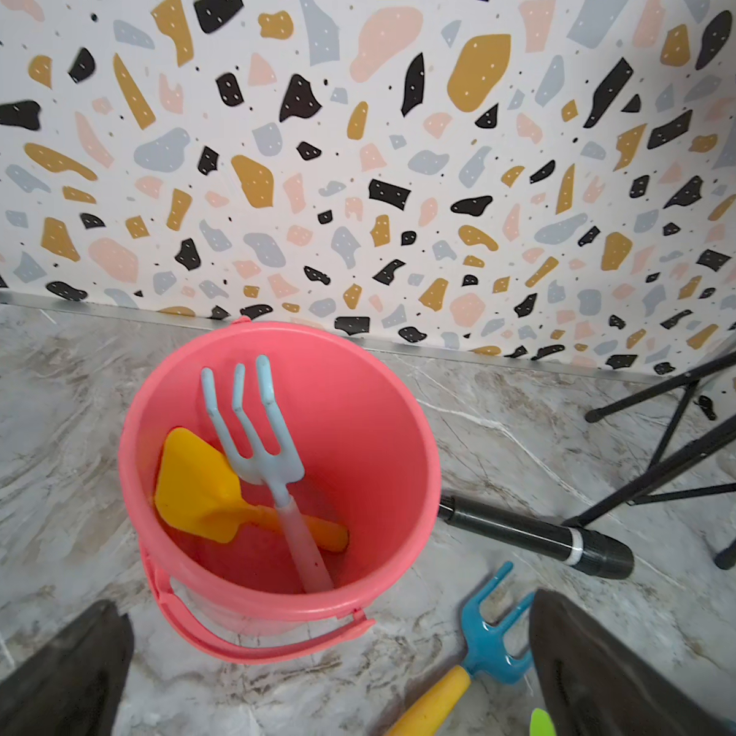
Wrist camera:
> If the arm was aimed at the yellow shovel but stopped at the yellow handle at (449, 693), on which side of its target did it miss, left or right?
right
> Picture this frame reflected across its horizontal center line. On which side of the yellow shovel, left or right, does the yellow handle land?
right
